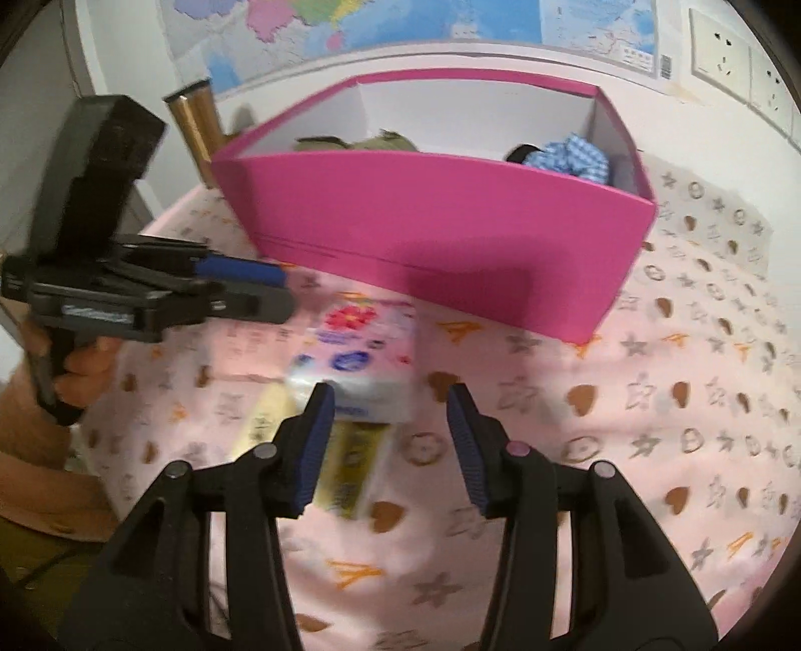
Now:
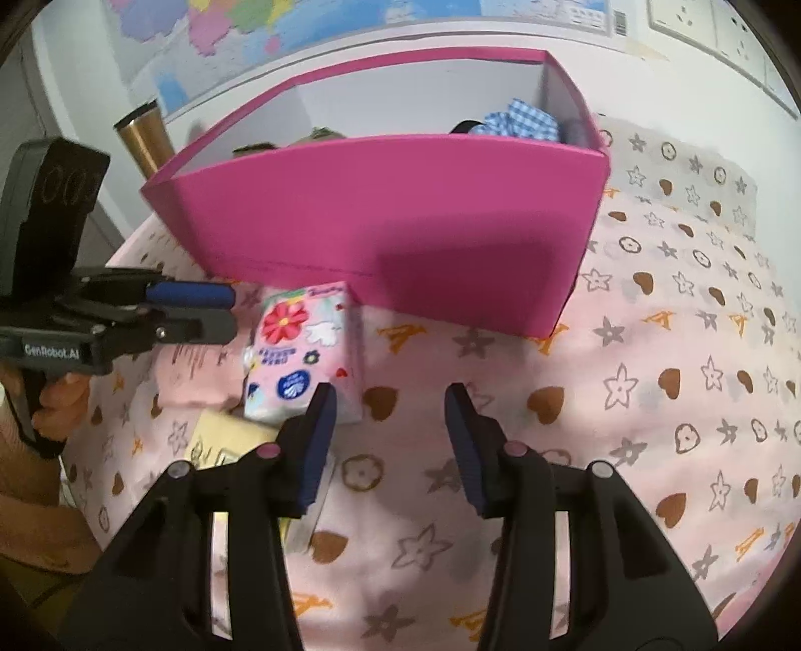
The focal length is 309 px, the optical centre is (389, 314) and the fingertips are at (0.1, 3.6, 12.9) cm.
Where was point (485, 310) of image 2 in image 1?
[533, 317]
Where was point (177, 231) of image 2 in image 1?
[238, 209]
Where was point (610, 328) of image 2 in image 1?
[634, 342]
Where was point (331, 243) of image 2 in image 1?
[391, 241]
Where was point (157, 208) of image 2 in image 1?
[221, 184]
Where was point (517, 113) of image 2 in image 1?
[575, 147]
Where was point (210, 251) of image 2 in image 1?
[267, 232]
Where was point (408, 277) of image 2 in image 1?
[466, 281]
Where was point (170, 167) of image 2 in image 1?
[235, 146]
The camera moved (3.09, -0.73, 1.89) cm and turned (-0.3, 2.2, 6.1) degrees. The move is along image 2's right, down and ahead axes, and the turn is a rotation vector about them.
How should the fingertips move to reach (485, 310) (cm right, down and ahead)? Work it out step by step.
Match in image 1: (533, 317)
Lens distortion: too large to triangulate
Depth by eye ≈ 14.7 cm
Right of the camera = (x - centre x) · depth / focal length = (485 - 389) · 14.7 / 309 = 4.6 cm
Down from the camera = (y - centre y) · depth / focal length = (310 - 314) · 14.7 / 309 = -0.2 cm
Offset = (right, down, depth) - fingertips = (4.6, -0.2, 14.7) - (0.1, 3.6, 12.9) = (4.5, -3.8, 1.8) cm
Is that point where the fingertips would close? no
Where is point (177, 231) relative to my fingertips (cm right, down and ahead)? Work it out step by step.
Match in image 1: (238, 209)
Lens distortion: too large to triangulate
Depth by eye ≈ 19.8 cm
Right of the camera ≈ -16.9 cm
Down from the camera ≈ -6.7 cm
Offset = (right, down, depth) - fingertips = (-16.9, -6.7, 19.8) - (0.1, 3.6, 12.9) = (-17.0, -10.3, 6.9) cm
Is that point where the fingertips would close? no
